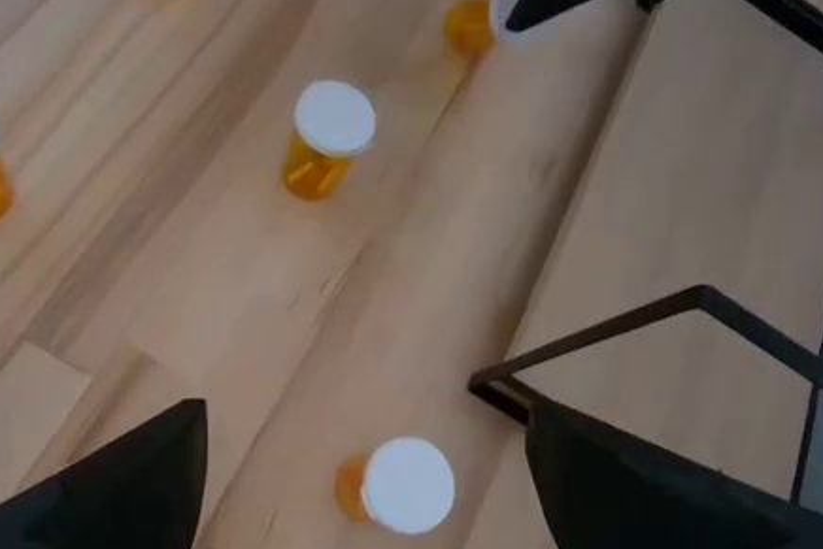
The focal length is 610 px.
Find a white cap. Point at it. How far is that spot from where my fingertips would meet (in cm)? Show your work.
Where the fingertips would meet: at (377, 432), depth ≈ 11.0 cm
White cap: at (406, 474), depth ≈ 29.5 cm
Forward = object depth - fingertip depth = 29.5 - 11.0 = 18.5 cm
Right of the fingertips ≈ 3.1 cm
Down from the fingertips ≈ 5.3 cm
Distance = √(forward² + right² + down²) = √(18.5² + 3.1² + 5.3²) = 19.5 cm
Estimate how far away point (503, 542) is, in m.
0.366
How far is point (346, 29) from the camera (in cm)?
44.5
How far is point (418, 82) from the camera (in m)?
0.447
